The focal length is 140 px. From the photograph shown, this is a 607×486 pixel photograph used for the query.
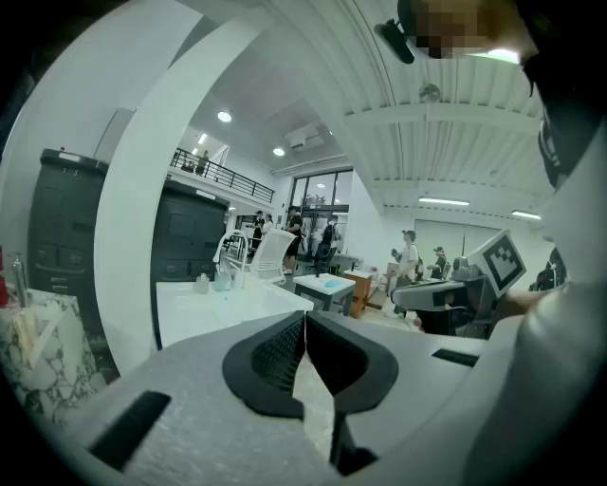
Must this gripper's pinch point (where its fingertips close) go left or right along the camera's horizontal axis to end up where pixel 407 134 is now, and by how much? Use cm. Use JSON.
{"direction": "right", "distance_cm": 151.8}

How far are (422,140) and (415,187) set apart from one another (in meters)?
1.486

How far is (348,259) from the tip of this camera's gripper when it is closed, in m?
4.701

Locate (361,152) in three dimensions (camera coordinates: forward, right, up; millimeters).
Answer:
(2176, 1023, 1556)

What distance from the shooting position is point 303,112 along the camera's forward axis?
3778 mm

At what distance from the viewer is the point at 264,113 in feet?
12.817

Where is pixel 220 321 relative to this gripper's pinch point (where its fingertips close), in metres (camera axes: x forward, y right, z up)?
(0.440, -0.388, -0.316)

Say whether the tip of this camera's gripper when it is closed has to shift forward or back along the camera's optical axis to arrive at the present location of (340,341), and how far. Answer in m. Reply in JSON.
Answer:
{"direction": "back", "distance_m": 0.044}

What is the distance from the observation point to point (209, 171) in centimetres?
507.3

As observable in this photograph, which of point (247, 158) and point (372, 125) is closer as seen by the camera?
point (372, 125)

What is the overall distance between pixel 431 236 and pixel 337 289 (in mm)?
4969

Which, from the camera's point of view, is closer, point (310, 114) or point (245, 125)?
point (310, 114)

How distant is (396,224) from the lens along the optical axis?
456.4 cm

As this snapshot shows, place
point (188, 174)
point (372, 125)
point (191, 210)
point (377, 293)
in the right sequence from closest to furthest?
point (191, 210)
point (372, 125)
point (377, 293)
point (188, 174)

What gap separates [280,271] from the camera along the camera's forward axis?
1.475 m

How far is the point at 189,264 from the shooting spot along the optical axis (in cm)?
73.3

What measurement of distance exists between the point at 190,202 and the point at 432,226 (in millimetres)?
6141

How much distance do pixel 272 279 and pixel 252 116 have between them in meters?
5.831

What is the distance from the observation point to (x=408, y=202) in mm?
4039

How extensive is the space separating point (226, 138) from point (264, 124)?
79.02 inches

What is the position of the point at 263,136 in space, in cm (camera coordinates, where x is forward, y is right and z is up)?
(513.2, -170.3, 442.4)

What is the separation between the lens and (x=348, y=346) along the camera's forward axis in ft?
0.198

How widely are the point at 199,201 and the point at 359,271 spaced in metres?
2.691

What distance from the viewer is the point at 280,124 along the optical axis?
4492mm

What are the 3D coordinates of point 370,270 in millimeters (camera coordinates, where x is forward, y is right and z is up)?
(4799, 2396, -1051)

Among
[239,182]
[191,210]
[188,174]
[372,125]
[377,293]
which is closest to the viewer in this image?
[191,210]

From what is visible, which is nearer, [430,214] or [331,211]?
[430,214]
